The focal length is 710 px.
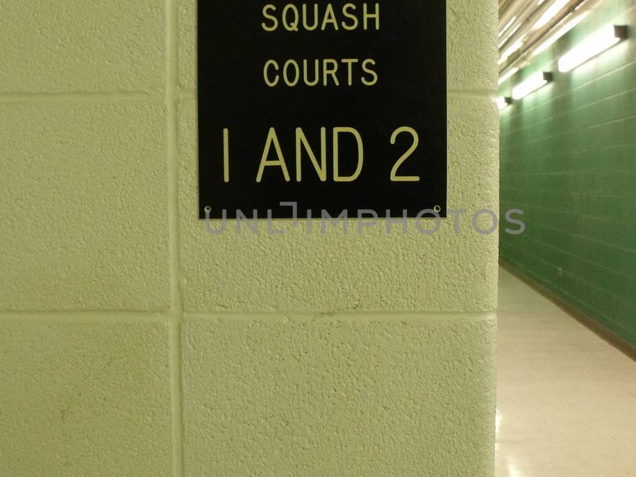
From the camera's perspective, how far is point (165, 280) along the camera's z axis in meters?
1.17

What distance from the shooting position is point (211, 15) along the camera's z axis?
114cm

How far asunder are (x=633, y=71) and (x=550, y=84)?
244cm

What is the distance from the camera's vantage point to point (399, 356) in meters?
1.14

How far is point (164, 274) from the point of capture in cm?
117

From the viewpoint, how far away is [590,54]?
5571 millimetres

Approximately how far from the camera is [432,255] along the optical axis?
1128 millimetres

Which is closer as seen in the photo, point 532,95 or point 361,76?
point 361,76

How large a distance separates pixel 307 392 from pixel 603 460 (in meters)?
2.59

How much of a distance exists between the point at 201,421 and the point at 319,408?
19cm

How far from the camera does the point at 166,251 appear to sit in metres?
1.17

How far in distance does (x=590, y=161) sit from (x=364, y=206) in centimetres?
538

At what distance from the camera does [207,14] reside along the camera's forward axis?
44.8 inches

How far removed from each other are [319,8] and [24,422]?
32.5 inches

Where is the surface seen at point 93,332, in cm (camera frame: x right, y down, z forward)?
(-36, 15, 118)

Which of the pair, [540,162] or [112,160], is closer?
[112,160]

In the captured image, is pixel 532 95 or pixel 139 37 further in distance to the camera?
pixel 532 95

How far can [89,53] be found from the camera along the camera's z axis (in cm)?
116

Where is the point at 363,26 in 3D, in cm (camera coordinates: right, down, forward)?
(7, -34, 113)

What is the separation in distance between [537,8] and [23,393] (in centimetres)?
527

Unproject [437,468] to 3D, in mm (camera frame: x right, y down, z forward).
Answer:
(193, 368, 1147)
